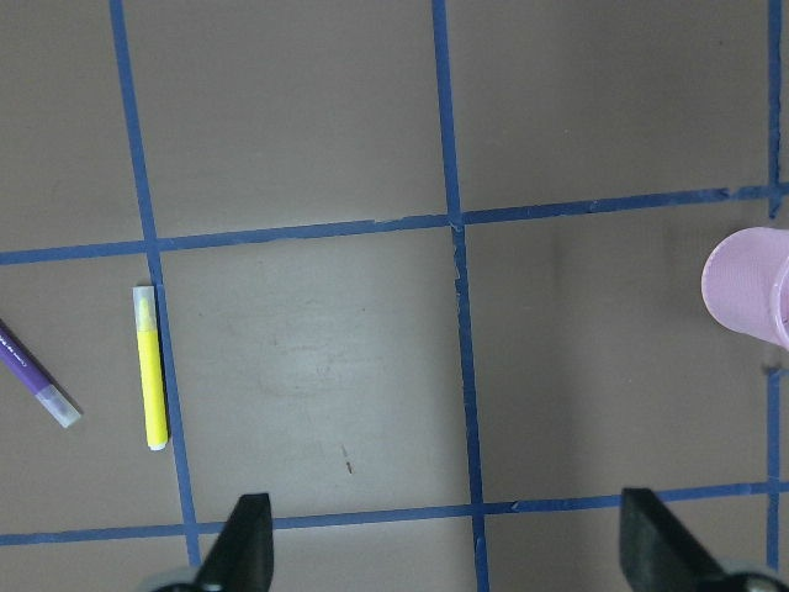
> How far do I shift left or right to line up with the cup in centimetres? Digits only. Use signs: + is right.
21.9
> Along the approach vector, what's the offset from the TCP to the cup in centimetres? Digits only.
22.4
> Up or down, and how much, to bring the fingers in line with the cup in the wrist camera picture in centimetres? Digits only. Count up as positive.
3.9
